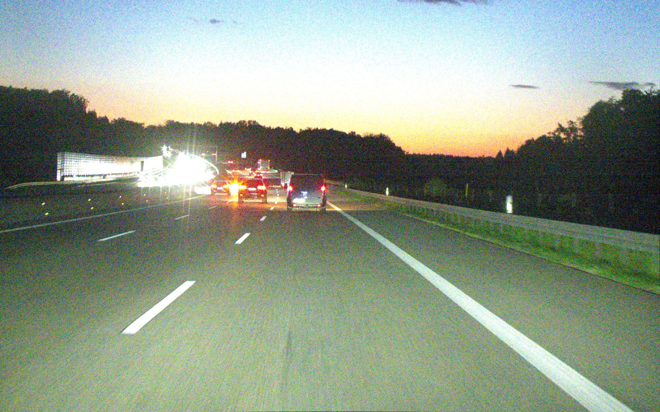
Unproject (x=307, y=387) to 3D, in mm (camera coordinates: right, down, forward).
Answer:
(-150, 1392, 8883)

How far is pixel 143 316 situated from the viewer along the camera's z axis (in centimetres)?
1338

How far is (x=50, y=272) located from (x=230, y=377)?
10.6m

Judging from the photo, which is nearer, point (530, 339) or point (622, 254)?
point (530, 339)

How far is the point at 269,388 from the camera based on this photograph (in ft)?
29.1

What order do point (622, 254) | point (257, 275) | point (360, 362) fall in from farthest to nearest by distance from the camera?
point (622, 254)
point (257, 275)
point (360, 362)

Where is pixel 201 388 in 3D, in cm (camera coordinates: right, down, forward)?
(-95, 140, 885)

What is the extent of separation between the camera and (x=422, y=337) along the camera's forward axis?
12.0m

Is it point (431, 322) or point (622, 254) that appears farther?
point (622, 254)

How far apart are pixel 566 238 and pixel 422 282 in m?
10.8

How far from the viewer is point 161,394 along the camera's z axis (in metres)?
8.66

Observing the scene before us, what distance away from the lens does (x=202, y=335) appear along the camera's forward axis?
38.8 feet

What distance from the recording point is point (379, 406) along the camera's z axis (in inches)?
324

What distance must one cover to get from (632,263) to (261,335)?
12.1 meters

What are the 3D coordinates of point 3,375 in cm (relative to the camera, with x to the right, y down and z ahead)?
(-256, 136, 929)

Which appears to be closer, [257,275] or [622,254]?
[257,275]

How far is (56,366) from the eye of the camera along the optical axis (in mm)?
9700

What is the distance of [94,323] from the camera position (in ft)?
41.6

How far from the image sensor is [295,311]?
14.1 metres

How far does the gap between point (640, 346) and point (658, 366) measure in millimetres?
1428

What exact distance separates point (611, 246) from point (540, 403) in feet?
57.7

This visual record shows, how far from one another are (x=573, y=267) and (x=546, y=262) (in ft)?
3.80

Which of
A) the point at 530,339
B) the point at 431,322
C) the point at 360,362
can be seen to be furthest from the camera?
the point at 431,322
